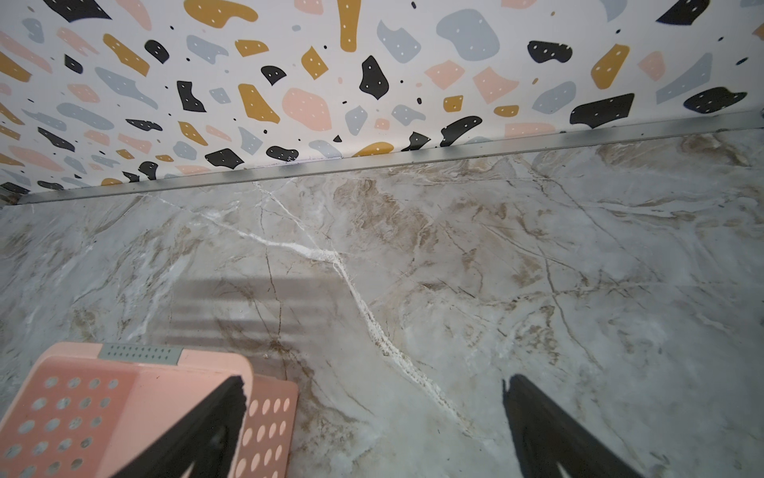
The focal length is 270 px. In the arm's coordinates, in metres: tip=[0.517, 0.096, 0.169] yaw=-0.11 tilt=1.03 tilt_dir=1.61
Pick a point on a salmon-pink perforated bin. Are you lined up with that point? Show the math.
Salmon-pink perforated bin: at (102, 397)
Going straight down, the gripper lands at: (417, 399)
Error right in the image ≈ -0.289 m
Error up in the image ≈ 0.005 m
Image right, in the arm's axes = (cos(yaw), sin(yaw)) = (cos(-0.11), sin(-0.11)) = (0.994, -0.110)
Image up, in the arm's axes = (-sin(yaw), cos(yaw)) = (0.110, 0.994)
Move = error right × image right + error up × image up = -0.289 × (0.994, -0.110) + 0.005 × (0.110, 0.994) = (-0.287, 0.037) m
Goal = tip + move = (0.517, 0.096) + (-0.287, 0.037) = (0.230, 0.133) m
Length of the move = √((-0.287)² + 0.037²) = 0.289 m
Lined up (within 0.02 m)? 0.289 ≥ 0.02, so no
